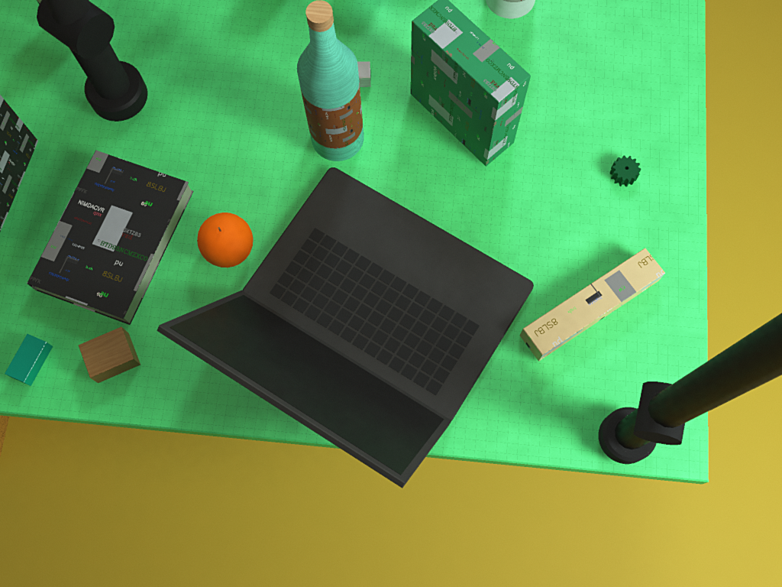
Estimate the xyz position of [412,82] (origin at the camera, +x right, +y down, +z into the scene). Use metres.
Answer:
(0.030, -0.300, 1.282)

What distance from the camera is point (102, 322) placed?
1218 mm

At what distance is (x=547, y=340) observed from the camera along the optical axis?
116.5 cm

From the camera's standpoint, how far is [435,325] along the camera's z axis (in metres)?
1.197

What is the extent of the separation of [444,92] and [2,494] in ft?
4.667

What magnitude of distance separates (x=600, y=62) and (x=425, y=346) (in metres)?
0.508

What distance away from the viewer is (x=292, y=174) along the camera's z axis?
128.1 cm

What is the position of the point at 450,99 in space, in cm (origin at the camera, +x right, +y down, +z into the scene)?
(8.0, -26.2, 121.8)

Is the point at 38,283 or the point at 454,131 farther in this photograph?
the point at 454,131

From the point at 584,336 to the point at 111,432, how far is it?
125.6 cm

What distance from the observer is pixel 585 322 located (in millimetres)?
1172

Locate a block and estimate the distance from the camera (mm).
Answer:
(28,359), 1179 mm

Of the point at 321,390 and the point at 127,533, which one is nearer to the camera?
the point at 321,390

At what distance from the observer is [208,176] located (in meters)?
1.282

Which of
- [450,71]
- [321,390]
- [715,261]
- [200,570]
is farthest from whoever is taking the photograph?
[715,261]

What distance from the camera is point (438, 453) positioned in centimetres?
115.9

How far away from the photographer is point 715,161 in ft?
7.328

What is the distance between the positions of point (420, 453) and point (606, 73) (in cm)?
64.5

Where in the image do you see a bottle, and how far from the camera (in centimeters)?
[330,88], 110.3 centimeters
